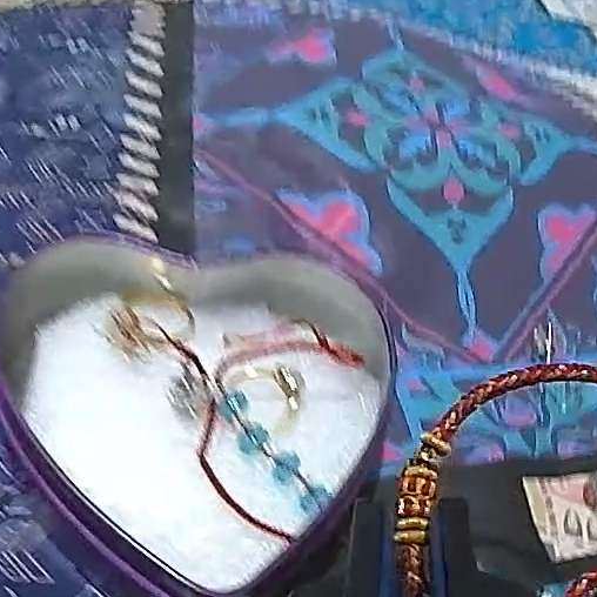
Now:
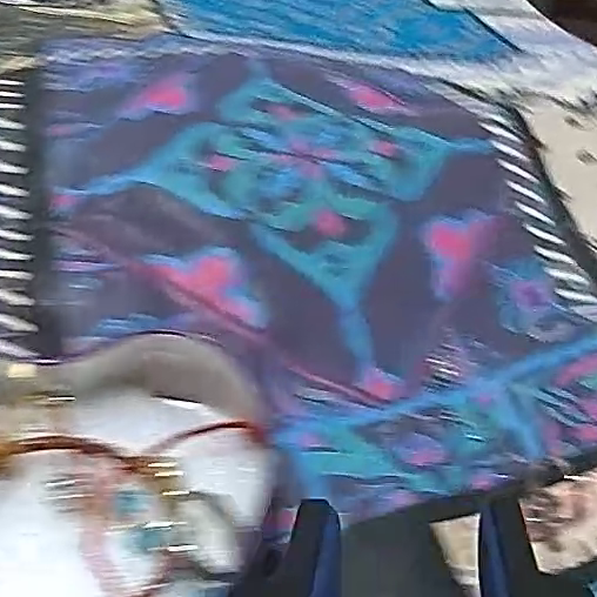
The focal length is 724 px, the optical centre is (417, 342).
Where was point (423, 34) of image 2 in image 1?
[540, 38]
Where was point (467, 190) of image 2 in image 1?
[579, 185]
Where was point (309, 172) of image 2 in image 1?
[439, 140]
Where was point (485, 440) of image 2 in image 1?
[574, 413]
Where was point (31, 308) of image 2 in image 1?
[155, 219]
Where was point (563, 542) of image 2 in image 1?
out of view
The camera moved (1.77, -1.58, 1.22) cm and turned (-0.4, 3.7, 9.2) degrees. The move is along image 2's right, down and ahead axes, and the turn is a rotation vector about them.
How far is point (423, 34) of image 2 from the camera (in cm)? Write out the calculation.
Same point in image 1: (540, 38)
Lens distortion: too large to triangulate
Depth ≈ 50.3 cm
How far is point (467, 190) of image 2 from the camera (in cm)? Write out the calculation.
Same point in image 1: (579, 185)
Lens distortion: too large to triangulate
Depth ≈ 28.0 cm
